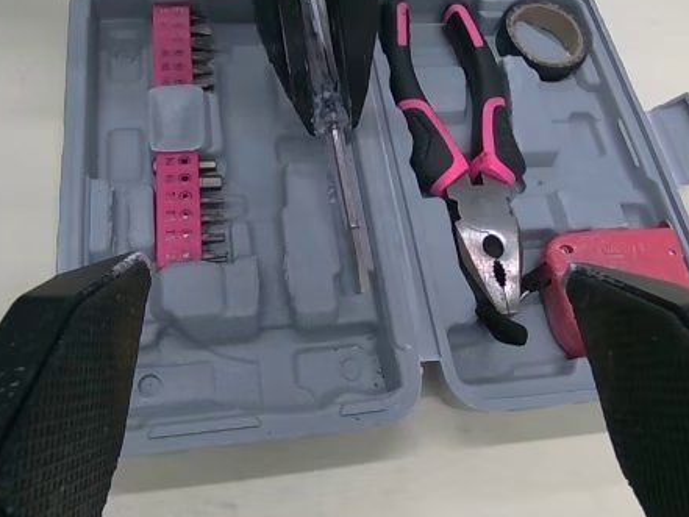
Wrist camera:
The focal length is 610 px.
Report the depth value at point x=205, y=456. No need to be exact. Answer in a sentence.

It's about 21cm away.

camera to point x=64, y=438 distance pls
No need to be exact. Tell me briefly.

Estimated at 7cm.

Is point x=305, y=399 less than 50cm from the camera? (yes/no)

yes

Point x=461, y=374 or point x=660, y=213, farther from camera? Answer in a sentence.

Point x=660, y=213 is the farther one.

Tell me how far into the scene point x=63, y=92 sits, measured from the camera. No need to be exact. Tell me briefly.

26cm or so.

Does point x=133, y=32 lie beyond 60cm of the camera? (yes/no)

no

